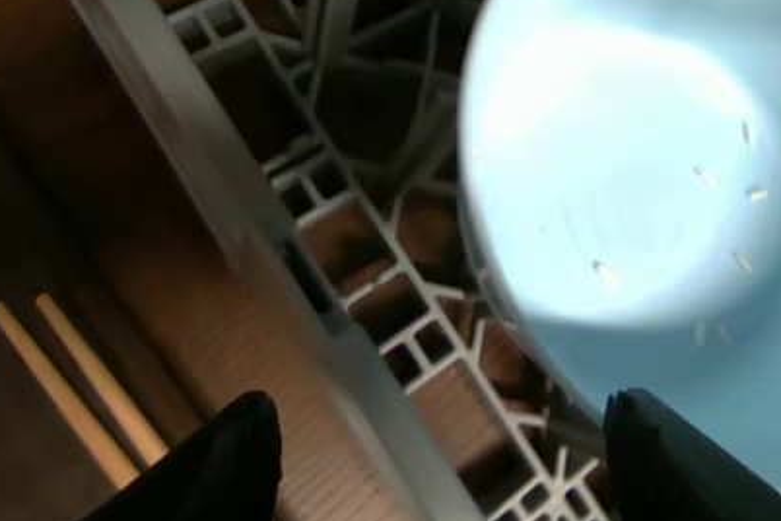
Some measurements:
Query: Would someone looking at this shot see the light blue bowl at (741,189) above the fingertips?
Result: Yes
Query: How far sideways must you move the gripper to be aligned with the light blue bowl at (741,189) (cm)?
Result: Right 7.6 cm
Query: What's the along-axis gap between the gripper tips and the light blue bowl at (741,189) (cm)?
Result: ~7.5 cm
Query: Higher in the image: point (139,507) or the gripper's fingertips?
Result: The gripper's fingertips
